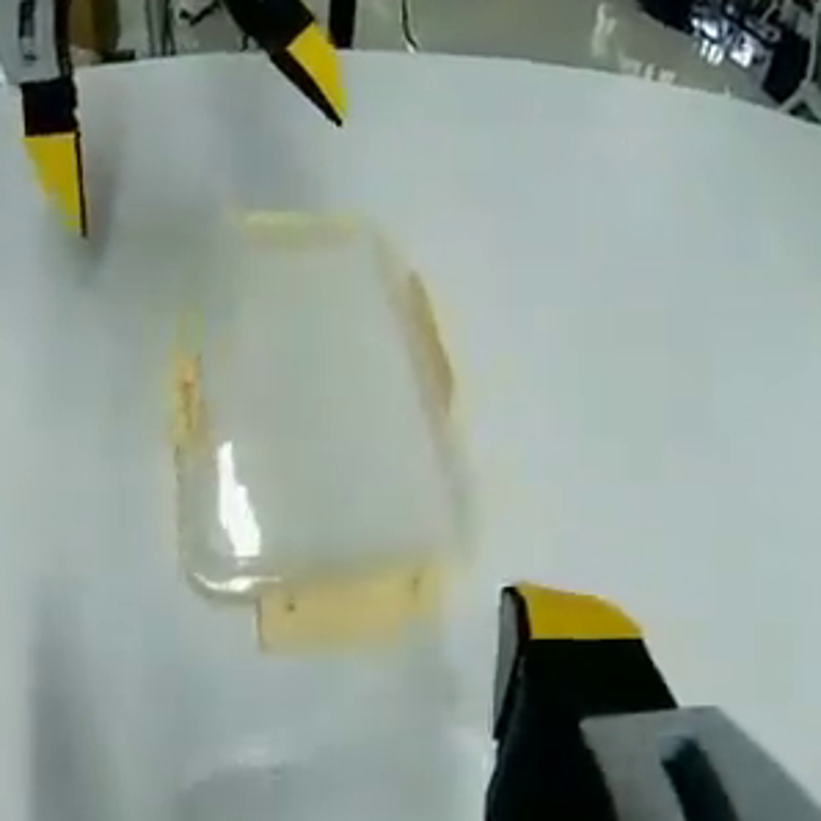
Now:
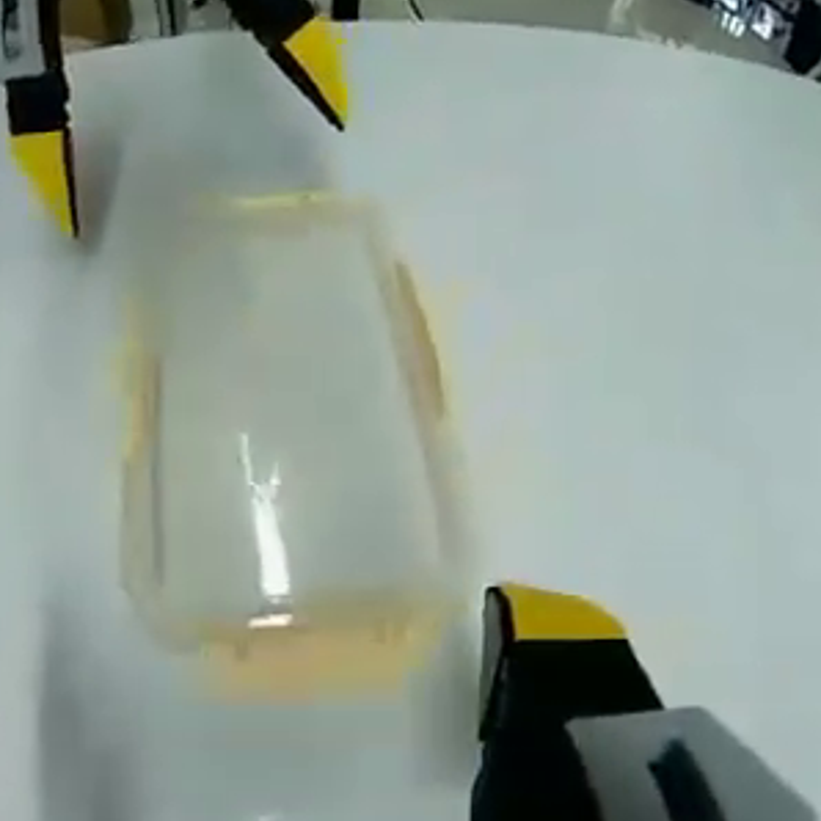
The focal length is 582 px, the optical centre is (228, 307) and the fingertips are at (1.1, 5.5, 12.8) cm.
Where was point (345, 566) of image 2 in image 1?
[364, 535]
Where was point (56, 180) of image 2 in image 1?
[69, 181]
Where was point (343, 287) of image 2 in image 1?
[354, 296]
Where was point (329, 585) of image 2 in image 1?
[351, 551]
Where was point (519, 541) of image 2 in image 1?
[522, 529]
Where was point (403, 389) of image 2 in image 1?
[414, 387]
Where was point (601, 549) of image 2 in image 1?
[590, 529]
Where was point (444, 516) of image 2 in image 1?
[453, 495]
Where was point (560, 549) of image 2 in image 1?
[563, 535]
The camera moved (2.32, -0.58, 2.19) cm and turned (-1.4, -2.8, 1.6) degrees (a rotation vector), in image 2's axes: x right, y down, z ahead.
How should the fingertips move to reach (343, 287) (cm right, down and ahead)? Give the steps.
Same point in image 1: (354, 296)
Lens distortion: small
Without the rotation = (354, 296) rotated by (1.4, 2.8, -1.6) degrees = (384, 278)
Shift in x = 384 - 343 = 41 px
Pixels from centre = 384 - 228 = 156 px
Depth = (focal length * move right - pixels from centre * move ahead) / shift = (582 * 2.32 - 156 * 2.19) / 41 = (1350.24 - 341.64) / 41 = 1008.6 / 41 = 24.6 cm
Right of the camera = (x - centre x) * depth / focal length = (343 - 228) * 24.6 / 582 = 4.9 cm
Down from the camera = (y - centre y) * depth / focal length = (287 - 307) * 24.6 / 582 = -0.8 cm
From the fingertips = (right, down, depth) - fingertips = (4.9, -0.8, 24.6) - (1.1, 5.5, 12.8) = (3.8, -6.3, 11.8) cm
Between the fingers? no
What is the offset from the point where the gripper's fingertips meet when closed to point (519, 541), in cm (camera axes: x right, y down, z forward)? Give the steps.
Same point in image 1: (522, 529)
Lens distortion: too large to triangulate
Depth by eye: about 16.3 cm
Right of the camera: about 9.6 cm
Down from the camera: about 7.7 cm
From the fingertips = (right, down, depth) - fingertips = (9.6, 7.7, 16.3) - (1.1, 5.5, 12.8) = (8.5, 2.2, 3.5) cm
Between the fingers? no
